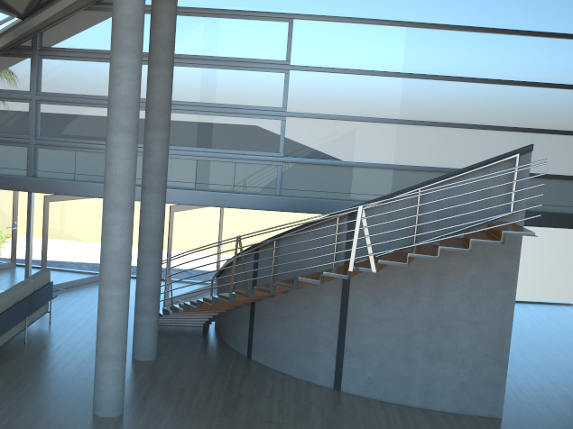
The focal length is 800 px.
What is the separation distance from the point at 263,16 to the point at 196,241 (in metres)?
4.68

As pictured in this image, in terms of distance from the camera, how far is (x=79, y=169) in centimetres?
1569

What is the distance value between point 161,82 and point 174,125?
4.08 meters

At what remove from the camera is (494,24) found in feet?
52.1

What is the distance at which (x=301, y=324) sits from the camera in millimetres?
11677

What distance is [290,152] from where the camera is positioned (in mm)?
15665

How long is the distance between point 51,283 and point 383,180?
6.68 meters

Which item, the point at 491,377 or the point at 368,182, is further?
the point at 368,182

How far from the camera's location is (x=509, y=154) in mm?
10466

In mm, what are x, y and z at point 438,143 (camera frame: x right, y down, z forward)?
(2974, -1391, 16011)

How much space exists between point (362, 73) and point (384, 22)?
1039mm

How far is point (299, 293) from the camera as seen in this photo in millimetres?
11685

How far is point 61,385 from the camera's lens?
34.7ft

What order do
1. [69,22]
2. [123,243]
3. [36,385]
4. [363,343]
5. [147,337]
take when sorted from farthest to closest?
[69,22] → [147,337] → [363,343] → [36,385] → [123,243]

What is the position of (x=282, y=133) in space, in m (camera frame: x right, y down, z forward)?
(-0.08, -1.57, 15.58)

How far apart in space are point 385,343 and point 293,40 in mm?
6815

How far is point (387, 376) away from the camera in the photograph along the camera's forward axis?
11083mm

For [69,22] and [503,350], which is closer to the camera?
[503,350]

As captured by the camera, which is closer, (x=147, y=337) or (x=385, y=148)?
(x=147, y=337)

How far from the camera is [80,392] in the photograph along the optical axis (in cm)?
1037

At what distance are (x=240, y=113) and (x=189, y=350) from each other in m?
5.01

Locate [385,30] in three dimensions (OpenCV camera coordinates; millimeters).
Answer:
(1891, -3540, 15553)

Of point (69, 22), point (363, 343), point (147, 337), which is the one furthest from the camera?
point (69, 22)
